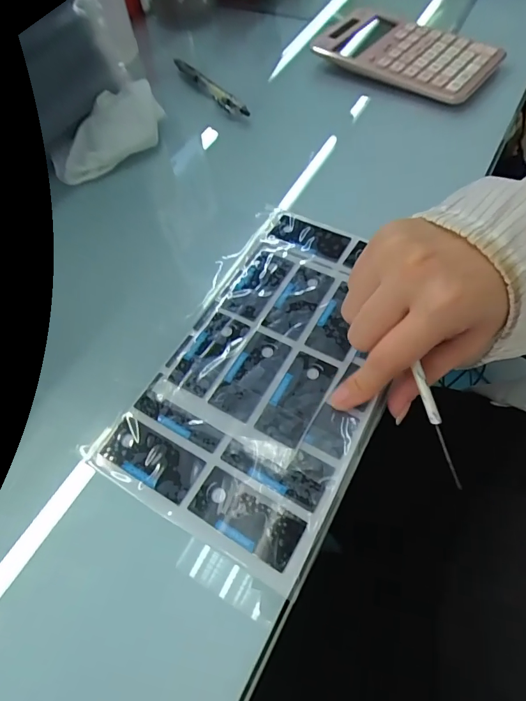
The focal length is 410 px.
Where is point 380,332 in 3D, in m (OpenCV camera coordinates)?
(0.062, -0.009, 0.218)

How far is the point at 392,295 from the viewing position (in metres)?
0.208

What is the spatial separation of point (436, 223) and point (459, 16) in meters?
0.621

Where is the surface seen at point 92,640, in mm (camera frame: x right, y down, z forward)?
(-291, 495, 708)

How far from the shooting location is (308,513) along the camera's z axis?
21.9 centimetres

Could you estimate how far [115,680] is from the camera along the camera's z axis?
26.22 inches

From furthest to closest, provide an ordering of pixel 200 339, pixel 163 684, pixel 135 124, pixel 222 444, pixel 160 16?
pixel 163 684, pixel 160 16, pixel 135 124, pixel 200 339, pixel 222 444

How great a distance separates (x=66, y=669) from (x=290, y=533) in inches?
27.25

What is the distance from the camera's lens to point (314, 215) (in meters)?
0.706

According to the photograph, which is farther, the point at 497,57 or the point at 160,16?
the point at 160,16

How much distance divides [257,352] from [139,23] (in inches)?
21.98

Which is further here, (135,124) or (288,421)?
(135,124)

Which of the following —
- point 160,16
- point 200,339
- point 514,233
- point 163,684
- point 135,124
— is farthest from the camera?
point 163,684

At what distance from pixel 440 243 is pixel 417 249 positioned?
14 millimetres

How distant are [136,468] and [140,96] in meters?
0.358

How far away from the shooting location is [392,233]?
0.703ft

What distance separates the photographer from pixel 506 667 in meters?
0.353

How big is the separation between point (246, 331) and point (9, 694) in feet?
2.340

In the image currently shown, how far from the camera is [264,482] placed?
0.751 ft

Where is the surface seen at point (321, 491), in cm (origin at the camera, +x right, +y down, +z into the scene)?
(3.2, 7.7, 22.5)

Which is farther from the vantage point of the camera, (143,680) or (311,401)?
(143,680)

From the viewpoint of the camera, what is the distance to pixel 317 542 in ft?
0.697

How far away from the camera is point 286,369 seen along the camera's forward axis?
0.264 m
